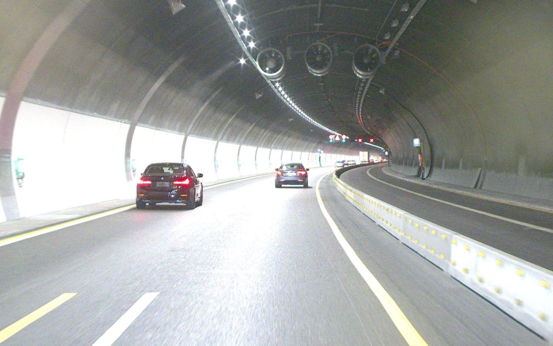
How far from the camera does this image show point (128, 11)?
32150 mm

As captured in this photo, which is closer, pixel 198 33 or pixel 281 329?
pixel 281 329

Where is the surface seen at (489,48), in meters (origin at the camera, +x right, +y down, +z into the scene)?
(8.42, -4.88, 44.45)

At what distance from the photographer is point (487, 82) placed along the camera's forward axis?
50.9 meters

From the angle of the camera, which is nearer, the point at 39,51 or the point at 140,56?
the point at 39,51

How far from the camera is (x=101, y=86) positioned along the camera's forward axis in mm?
36522

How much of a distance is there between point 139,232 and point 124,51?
13723 mm

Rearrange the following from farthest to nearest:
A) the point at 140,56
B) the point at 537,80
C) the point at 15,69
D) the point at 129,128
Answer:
1. the point at 129,128
2. the point at 537,80
3. the point at 140,56
4. the point at 15,69

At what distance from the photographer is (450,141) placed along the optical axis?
260 ft

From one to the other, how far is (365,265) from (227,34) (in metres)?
33.2

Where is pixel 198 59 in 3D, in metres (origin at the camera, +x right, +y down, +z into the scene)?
(-3.43, -4.95, 49.60)

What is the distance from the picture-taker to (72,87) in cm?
3281

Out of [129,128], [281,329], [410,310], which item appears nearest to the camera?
[281,329]

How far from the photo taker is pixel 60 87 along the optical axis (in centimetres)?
3142

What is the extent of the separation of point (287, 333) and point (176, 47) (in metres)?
34.2

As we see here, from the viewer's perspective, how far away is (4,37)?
79.4 ft

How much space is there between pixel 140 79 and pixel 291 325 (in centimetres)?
3259

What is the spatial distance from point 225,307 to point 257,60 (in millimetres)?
50177

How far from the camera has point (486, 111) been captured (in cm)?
5717

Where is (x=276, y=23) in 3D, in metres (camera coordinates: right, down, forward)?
(-0.01, -6.73, 51.20)

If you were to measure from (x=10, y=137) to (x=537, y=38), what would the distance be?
18.3 m

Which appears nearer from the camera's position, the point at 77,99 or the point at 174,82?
the point at 77,99

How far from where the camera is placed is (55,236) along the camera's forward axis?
870 inches
